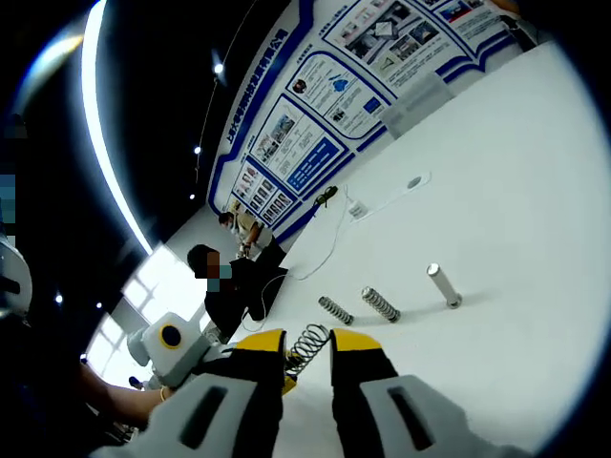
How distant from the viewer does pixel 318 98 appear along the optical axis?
6.068 ft

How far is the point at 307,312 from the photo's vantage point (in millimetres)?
383

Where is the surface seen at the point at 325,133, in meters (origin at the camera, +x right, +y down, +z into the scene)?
(0.189, -1.219, 2.152)

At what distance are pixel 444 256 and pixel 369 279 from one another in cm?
12.9

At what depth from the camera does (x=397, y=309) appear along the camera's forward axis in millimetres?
210

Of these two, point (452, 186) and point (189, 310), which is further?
point (189, 310)

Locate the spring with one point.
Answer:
(310, 340)

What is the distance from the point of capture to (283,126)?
7.560ft

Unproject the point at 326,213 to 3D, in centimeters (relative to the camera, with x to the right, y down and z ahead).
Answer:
(8.0, -10.2, 88.9)

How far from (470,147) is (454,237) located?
241 millimetres

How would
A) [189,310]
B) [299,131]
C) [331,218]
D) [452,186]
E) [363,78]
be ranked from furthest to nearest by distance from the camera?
[189,310], [299,131], [363,78], [331,218], [452,186]

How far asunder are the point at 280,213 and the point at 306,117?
6.256 ft

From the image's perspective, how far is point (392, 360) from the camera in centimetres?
16.1

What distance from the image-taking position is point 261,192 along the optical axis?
3.427m

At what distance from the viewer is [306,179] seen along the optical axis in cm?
281.0

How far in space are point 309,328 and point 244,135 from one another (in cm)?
303.4

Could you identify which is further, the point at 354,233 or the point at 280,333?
the point at 354,233

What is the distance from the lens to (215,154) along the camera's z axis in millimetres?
3210
